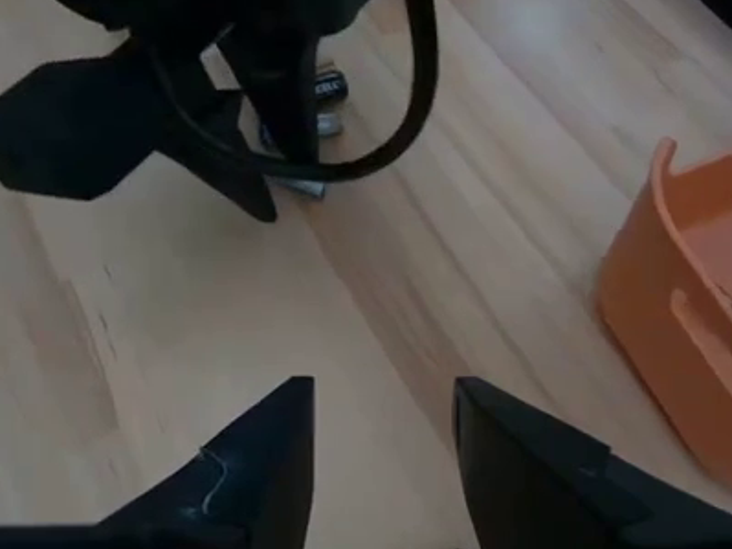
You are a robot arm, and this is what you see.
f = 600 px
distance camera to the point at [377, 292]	0.268 m
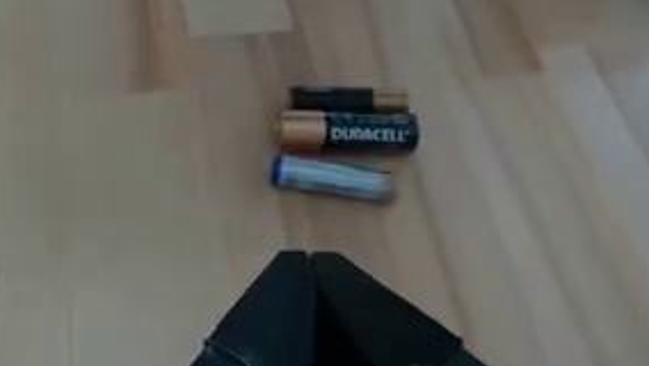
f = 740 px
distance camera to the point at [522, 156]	0.279 m
